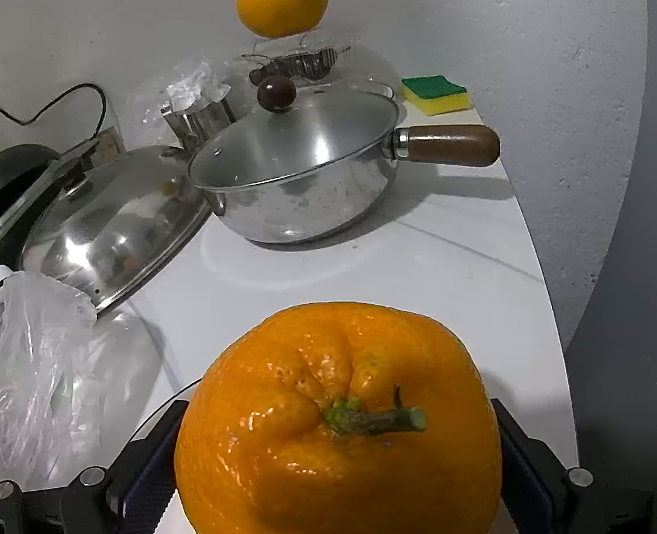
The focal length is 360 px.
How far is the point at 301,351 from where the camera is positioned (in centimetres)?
8.0

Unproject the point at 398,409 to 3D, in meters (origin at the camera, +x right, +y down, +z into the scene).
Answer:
(0.015, 0.029, 0.070)

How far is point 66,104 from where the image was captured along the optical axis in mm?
540

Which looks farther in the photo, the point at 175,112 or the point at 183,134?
the point at 183,134

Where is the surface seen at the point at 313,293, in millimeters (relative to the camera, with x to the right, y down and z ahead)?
(-10, 17, 226)

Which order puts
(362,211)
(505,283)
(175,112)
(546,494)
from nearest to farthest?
(546,494), (505,283), (362,211), (175,112)

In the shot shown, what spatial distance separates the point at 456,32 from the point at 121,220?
0.462 meters

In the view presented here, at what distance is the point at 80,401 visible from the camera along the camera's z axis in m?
0.158

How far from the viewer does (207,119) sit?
0.444m

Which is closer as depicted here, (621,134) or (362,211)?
(362,211)

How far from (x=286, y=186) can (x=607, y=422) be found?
0.448 metres

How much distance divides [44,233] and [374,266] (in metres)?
0.356

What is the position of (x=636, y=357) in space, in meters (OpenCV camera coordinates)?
(0.322, 0.086, 0.264)

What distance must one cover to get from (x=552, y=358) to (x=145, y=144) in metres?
0.704

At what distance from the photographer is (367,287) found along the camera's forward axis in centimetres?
22.0

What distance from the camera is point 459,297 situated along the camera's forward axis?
0.646ft

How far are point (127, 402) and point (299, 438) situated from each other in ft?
0.617

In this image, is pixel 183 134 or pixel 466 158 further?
pixel 183 134

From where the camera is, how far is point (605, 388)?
0.330 metres

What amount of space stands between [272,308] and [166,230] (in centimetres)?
16.1

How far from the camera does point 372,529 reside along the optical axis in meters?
0.056

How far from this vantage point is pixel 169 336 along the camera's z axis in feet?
0.756

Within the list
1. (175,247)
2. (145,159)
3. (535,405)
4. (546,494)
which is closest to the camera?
(546,494)
